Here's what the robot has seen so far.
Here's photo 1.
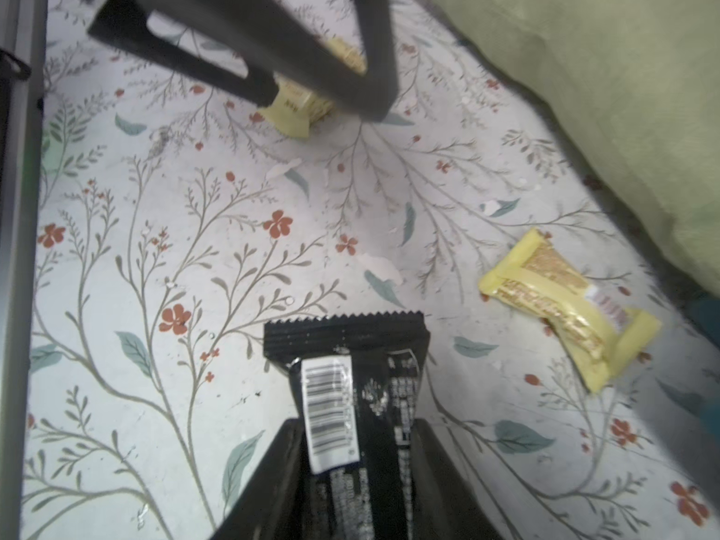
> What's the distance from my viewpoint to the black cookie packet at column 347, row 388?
The black cookie packet at column 347, row 388 is at a depth of 9.0 cm.
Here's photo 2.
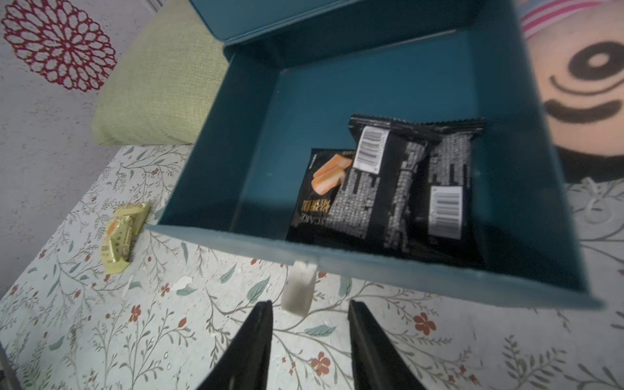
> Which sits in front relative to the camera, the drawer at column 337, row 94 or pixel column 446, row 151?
Of pixel column 446, row 151 and the drawer at column 337, row 94, the one nearer the lens is pixel column 446, row 151.
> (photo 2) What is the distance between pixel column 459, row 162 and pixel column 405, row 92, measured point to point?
The 3D distance between pixel column 459, row 162 and pixel column 405, row 92 comes to 7.4 cm.
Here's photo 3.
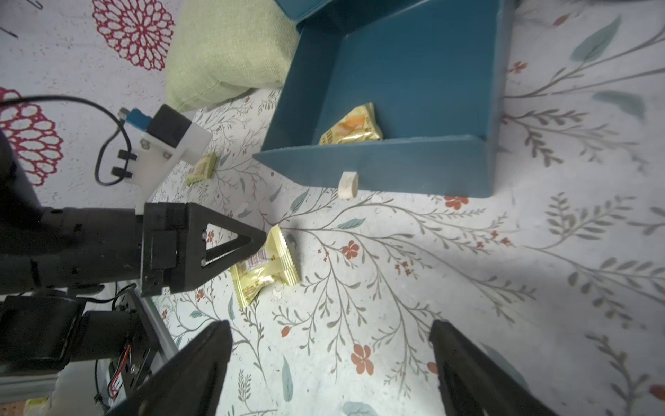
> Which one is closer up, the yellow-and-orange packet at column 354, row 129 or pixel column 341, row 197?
Of the yellow-and-orange packet at column 354, row 129 and pixel column 341, row 197, the camera is closer to pixel column 341, row 197.
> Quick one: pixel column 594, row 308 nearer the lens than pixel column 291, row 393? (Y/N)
Y
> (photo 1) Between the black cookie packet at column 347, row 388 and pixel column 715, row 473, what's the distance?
The black cookie packet at column 347, row 388 and pixel column 715, row 473 are 21.6 cm apart.
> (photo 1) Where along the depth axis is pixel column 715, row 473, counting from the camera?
Looking through the camera, pixel column 715, row 473 is about 16.9 cm away.
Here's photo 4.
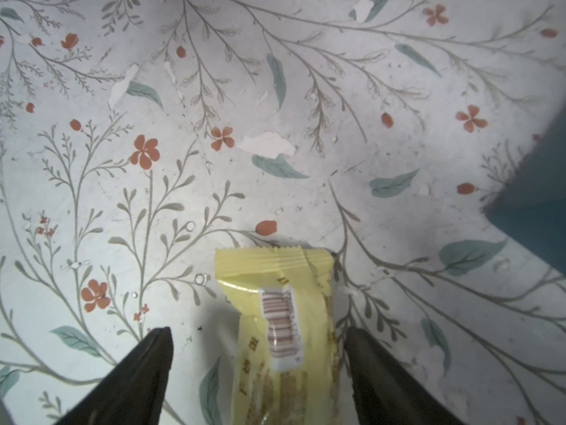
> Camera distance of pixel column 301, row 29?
The camera sees pixel column 301, row 29 at a depth of 14.7 cm.
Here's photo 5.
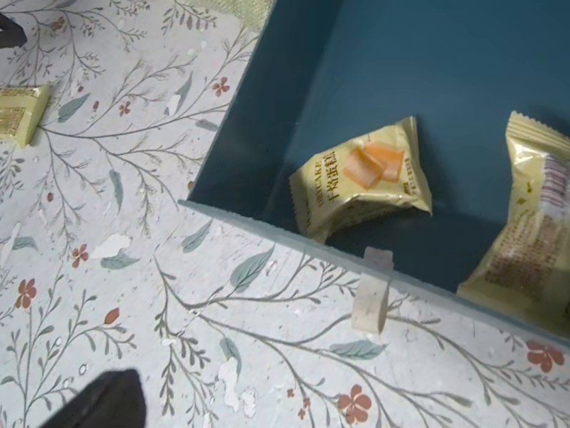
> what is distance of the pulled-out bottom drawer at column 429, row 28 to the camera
The pulled-out bottom drawer at column 429, row 28 lies at roughly 26.1 cm from the camera.
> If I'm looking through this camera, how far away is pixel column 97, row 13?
The camera is separated from pixel column 97, row 13 by 44.5 cm.
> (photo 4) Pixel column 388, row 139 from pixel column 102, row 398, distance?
From pixel column 388, row 139 to pixel column 102, row 398 it is 15.3 cm.
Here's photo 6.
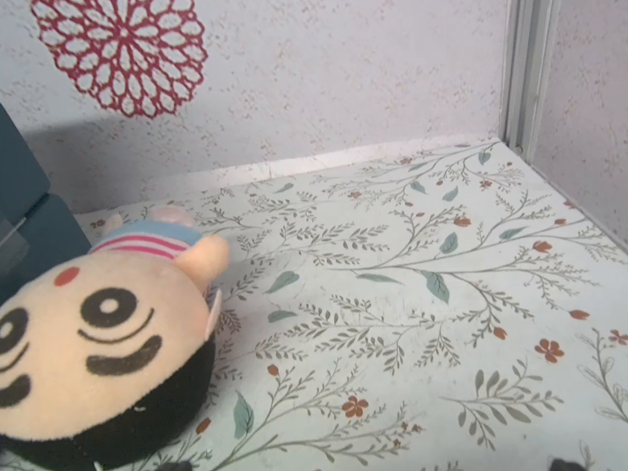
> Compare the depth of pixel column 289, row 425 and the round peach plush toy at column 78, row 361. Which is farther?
Of pixel column 289, row 425 and the round peach plush toy at column 78, row 361, the more distant from the viewpoint is pixel column 289, row 425.
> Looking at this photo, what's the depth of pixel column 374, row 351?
Relative to the camera, pixel column 374, row 351 sits at a depth of 25.0 cm.
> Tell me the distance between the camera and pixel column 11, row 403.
The picture puts pixel column 11, row 403 at a depth of 18.7 cm.
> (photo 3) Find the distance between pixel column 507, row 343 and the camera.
The camera sees pixel column 507, row 343 at a depth of 12.5 cm.
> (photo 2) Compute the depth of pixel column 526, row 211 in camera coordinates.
In camera coordinates, pixel column 526, row 211 has a depth of 9.1 cm.
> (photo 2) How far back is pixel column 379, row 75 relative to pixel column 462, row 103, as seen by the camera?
Along the optical axis, pixel column 379, row 75 lies beyond pixel column 462, row 103 by 3.4 cm.
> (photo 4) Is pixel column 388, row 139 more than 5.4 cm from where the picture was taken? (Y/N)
Y
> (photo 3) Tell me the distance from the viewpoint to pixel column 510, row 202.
The distance between the lens and pixel column 510, row 202 is 14.6 cm.
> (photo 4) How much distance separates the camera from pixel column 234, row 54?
In camera coordinates, pixel column 234, row 54 has a depth of 14.4 cm.
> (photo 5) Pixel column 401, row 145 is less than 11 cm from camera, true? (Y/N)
N
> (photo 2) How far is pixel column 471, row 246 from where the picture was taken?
The picture puts pixel column 471, row 246 at a depth of 11.1 cm.
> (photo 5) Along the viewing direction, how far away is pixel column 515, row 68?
The distance between the lens and pixel column 515, row 68 is 23.0 cm.
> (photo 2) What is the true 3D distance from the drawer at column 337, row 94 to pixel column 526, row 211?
Taking depth into account, the drawer at column 337, row 94 and pixel column 526, row 211 are 15.4 cm apart.
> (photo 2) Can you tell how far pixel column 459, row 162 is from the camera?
Pixel column 459, row 162 appears at a camera distance of 12.5 cm.
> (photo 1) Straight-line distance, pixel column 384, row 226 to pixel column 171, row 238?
Measured in 3D, the distance from pixel column 384, row 226 to pixel column 171, row 238 is 13.5 cm.
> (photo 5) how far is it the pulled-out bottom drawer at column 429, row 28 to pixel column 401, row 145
The straight-line distance between the pulled-out bottom drawer at column 429, row 28 and pixel column 401, row 145 is 7.9 cm.
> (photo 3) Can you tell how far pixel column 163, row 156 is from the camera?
Pixel column 163, row 156 lies at roughly 20.6 cm from the camera.
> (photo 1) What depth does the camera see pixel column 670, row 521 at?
From where the picture was taken, pixel column 670, row 521 is about 15.5 cm away.
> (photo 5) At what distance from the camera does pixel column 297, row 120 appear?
Pixel column 297, row 120 is at a depth of 28.8 cm.
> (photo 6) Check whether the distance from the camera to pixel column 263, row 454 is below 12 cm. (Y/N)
N
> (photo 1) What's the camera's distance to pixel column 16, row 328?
Pixel column 16, row 328 appears at a camera distance of 15.5 cm.
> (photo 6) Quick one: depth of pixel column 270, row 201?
Pixel column 270, row 201 lies at roughly 45.3 cm from the camera.
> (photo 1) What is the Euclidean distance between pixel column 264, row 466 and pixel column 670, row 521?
A straight line from pixel column 264, row 466 to pixel column 670, row 521 would be 20.2 cm long.
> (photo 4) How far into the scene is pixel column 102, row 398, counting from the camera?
The depth of pixel column 102, row 398 is 5.8 cm.
